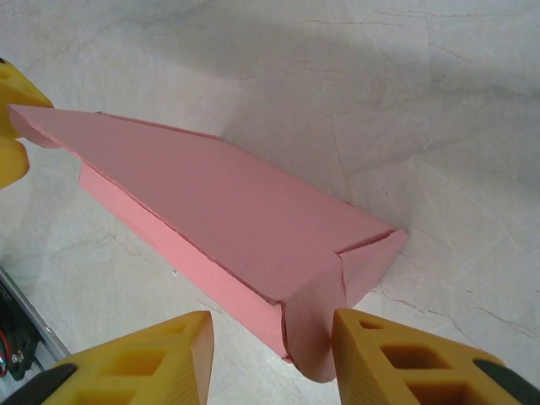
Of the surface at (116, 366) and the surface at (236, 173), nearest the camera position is the surface at (116, 366).
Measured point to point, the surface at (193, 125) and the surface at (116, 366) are 0.234 metres apart.
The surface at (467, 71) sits 0.177 metres from the camera.
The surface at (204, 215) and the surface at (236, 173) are 0.067 metres apart.
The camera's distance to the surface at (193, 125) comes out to 0.278 metres.
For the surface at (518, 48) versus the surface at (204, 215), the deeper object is the surface at (518, 48).
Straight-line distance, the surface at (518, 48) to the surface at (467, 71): 0.023 metres.
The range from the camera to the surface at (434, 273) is 0.183 metres.
